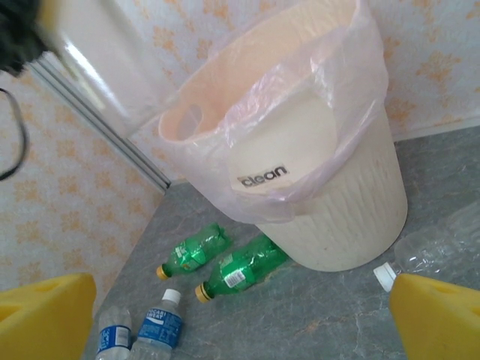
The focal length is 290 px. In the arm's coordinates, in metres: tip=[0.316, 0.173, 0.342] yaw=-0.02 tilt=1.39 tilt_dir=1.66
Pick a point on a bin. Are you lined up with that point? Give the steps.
Bin: pixel (352, 217)
Spot straight below the gripper: below the image
Gap right in the image ≈ 0.020 m
Gap up in the image ≈ 0.190 m
Image right, in the arm's axes = (cos(yaw), sin(yaw)) = (cos(-0.02), sin(-0.02)) = (1.000, -0.020)
Image up, in the arm's axes = (-sin(yaw), cos(yaw)) = (0.020, 1.000)
Move = gap right · image right + gap up · image up = 0.020 · (1.000, -0.020) + 0.190 · (0.020, 1.000) = (0.024, 0.190) m
Goal = tip + move = (0.316, 0.173) + (0.024, 0.190) = (0.340, 0.363) m
Distance to move = √(0.024² + 0.190²) = 0.192 m
Lined up (within 0.02 m)? 0.192 ≥ 0.02, so no
